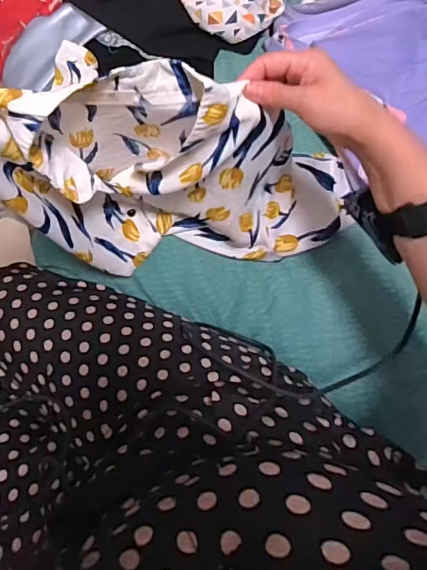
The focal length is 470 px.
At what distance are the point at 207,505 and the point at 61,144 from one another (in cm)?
28.6

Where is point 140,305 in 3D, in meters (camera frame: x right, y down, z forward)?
(-0.093, 0.017, 0.589)

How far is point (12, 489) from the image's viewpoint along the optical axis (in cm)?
56.0

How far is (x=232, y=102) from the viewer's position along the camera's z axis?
381 mm

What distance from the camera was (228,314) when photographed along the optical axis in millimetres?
615

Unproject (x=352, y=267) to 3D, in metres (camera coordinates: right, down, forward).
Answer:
(0.163, -0.034, 0.624)

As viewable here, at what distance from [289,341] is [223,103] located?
0.330 m

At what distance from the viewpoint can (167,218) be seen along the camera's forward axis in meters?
0.578

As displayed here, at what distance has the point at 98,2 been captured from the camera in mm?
586

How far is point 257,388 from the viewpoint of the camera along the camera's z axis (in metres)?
0.506

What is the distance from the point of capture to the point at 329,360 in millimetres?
619

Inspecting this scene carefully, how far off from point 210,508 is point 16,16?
0.678 meters

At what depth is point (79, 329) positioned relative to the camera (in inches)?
21.43

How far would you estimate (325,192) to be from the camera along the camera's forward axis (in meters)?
0.592

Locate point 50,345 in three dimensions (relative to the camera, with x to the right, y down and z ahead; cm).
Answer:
(-18.7, 6.0, 54.0)

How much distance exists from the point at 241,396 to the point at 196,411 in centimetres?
4.4

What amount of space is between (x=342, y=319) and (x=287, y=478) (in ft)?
1.127

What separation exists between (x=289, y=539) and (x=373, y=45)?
21.13 inches
